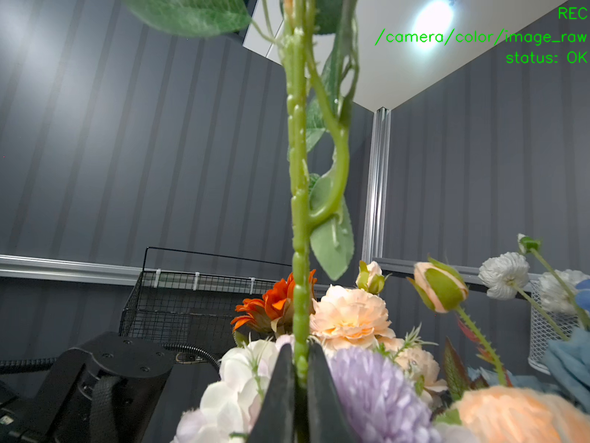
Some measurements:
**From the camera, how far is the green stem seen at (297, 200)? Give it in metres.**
0.088 m, roughly.

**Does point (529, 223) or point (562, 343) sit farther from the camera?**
Looks like point (529, 223).

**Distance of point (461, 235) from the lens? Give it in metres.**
It's 0.547 m away.

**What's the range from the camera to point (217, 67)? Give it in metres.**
Roughly 0.612 m from the viewpoint.

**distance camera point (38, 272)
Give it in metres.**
Depth: 0.447 m.

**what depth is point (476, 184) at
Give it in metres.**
It's roughly 0.531 m from the lens.

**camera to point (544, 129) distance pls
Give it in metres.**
I'd say 0.437 m.

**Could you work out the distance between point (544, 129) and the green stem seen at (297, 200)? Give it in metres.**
Just about 0.595 m.

